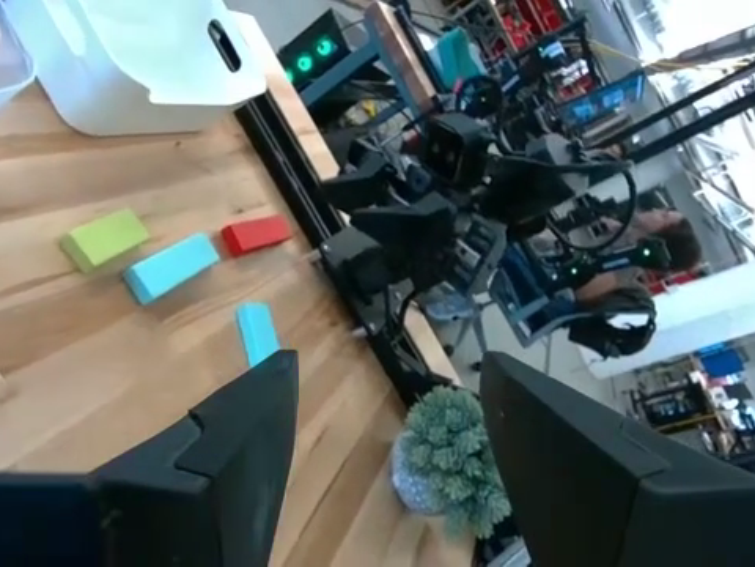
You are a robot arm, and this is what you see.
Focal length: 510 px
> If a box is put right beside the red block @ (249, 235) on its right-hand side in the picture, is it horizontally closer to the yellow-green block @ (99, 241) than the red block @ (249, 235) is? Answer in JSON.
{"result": "no"}
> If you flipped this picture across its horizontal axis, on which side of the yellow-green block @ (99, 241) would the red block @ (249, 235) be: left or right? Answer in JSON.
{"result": "right"}
